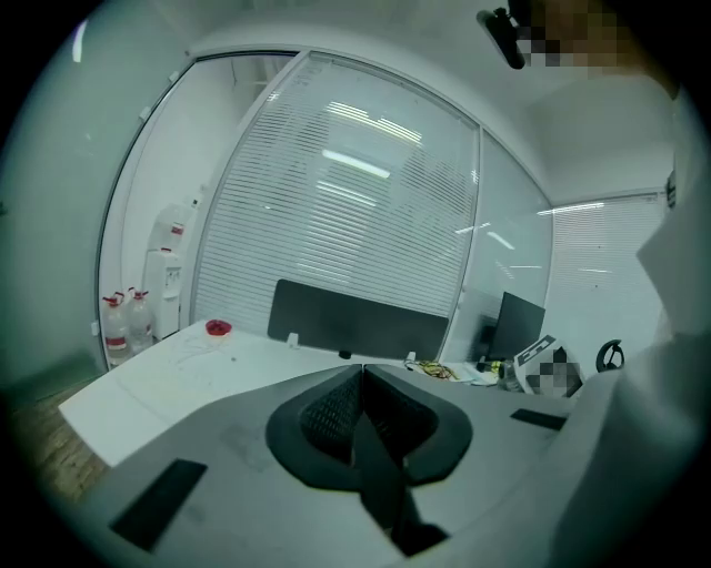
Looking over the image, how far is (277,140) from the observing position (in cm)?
54.0

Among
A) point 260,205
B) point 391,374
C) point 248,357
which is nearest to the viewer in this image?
point 391,374

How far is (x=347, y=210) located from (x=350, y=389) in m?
0.663

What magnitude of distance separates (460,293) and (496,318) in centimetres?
43.5

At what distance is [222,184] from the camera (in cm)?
50.8

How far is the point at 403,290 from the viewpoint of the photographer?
73.4 centimetres

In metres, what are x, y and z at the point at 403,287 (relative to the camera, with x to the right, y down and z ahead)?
(0.204, 0.019, 0.733)

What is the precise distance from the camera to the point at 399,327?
69.7 cm

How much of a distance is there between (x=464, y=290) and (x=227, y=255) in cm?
110.6

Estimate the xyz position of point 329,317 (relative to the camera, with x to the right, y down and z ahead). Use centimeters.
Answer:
(-10.9, 13.1, 62.6)

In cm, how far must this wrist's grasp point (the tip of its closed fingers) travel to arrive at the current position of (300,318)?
54.5

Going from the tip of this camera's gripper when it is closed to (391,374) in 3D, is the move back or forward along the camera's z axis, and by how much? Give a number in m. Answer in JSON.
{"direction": "back", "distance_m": 0.021}

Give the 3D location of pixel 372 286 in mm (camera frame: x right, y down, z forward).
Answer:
(62, 13, 698)

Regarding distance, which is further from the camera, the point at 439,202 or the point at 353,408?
the point at 439,202

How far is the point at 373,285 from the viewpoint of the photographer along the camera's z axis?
69.9cm

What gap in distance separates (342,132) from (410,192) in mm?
415

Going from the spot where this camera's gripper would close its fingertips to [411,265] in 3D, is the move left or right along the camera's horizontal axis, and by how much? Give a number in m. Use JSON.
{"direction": "right", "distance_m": 0.233}

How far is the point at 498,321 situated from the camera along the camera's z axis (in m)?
0.714

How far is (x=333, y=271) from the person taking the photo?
655 mm

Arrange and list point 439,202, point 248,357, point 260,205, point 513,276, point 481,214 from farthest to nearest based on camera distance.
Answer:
1. point 513,276
2. point 481,214
3. point 439,202
4. point 260,205
5. point 248,357

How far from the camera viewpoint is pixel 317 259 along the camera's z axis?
2.086ft

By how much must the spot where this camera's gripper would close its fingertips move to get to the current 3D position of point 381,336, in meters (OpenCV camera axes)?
(0.091, 0.171, 0.573)

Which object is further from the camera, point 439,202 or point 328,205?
point 439,202

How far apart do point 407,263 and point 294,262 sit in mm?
472

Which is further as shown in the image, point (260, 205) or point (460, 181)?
point (460, 181)

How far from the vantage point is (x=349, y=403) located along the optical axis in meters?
0.087

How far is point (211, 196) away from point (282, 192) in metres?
0.294
